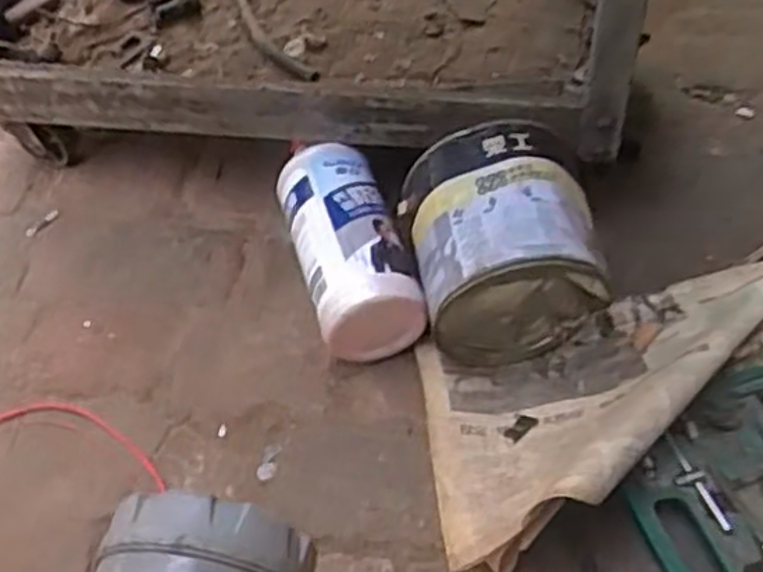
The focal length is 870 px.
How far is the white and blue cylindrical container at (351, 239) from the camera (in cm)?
84.6
